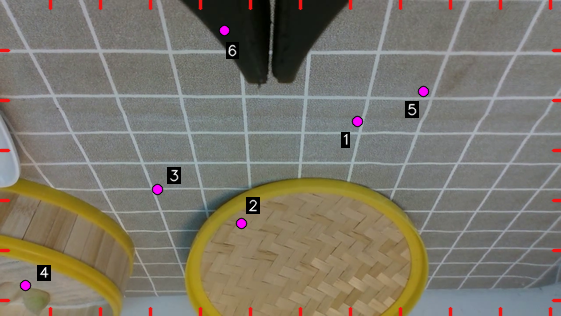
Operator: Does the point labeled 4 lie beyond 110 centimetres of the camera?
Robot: nope
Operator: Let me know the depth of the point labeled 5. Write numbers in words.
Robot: twenty-nine centimetres
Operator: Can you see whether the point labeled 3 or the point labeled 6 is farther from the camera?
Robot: the point labeled 3
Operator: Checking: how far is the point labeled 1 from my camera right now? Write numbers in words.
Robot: thirty-one centimetres
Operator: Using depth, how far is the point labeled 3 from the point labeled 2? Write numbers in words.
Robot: nine centimetres
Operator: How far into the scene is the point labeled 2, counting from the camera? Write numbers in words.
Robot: forty centimetres
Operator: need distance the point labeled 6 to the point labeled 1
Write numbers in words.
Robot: twenty-four centimetres
